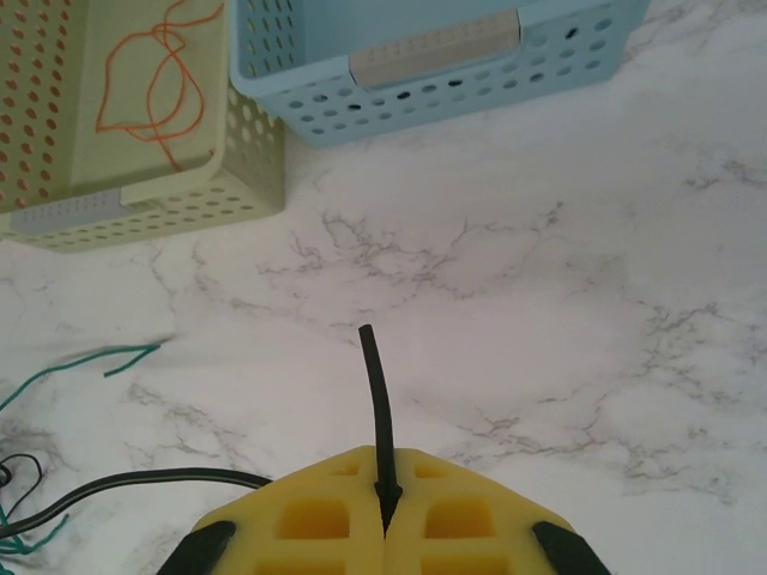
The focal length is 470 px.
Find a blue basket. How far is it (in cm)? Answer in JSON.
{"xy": [348, 71], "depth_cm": 22.6}
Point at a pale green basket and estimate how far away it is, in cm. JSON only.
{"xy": [67, 174], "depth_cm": 37.8}
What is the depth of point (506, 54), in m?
0.227
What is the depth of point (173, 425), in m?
0.310
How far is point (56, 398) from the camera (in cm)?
34.3
